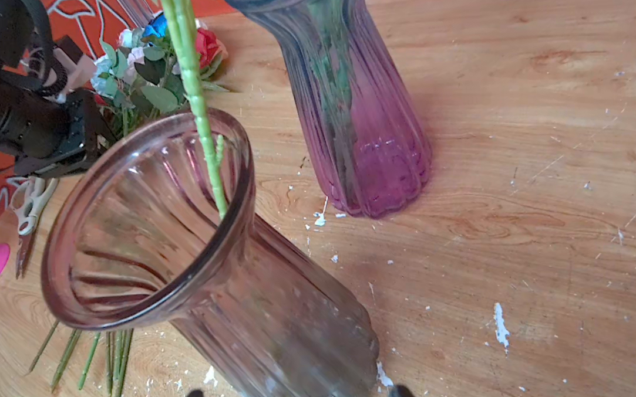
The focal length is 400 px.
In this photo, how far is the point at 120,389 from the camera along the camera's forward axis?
14.50 inches

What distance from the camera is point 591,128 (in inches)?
13.73

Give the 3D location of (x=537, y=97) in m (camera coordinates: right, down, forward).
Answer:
(0.209, -0.091, 0.385)

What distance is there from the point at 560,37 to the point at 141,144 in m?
0.427

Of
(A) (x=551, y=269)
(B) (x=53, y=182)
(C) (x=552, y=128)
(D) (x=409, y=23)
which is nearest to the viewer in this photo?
(A) (x=551, y=269)

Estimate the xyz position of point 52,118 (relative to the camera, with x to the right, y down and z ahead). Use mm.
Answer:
(-278, -79, 397)

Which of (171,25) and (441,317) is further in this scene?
(441,317)

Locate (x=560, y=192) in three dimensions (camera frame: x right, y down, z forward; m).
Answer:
(0.194, -0.005, 0.327)

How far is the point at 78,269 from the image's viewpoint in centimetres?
16.3

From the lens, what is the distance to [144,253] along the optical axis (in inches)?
7.59

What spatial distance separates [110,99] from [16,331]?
13.95 inches

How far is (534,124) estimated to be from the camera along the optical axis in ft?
1.213

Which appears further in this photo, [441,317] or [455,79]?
[455,79]

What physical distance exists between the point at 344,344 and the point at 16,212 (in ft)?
1.946

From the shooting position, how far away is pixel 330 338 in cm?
24.0

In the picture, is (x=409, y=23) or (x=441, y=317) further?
(x=409, y=23)

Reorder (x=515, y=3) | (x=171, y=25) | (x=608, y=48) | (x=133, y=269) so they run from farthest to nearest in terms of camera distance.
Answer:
(x=515, y=3) > (x=608, y=48) > (x=133, y=269) > (x=171, y=25)

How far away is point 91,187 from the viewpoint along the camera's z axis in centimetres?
18.1

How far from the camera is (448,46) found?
46.7cm

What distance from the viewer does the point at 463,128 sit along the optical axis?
15.59 inches

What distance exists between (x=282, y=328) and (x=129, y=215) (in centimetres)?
9.4

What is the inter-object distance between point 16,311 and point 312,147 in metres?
0.437

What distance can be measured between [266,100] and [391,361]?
359 millimetres
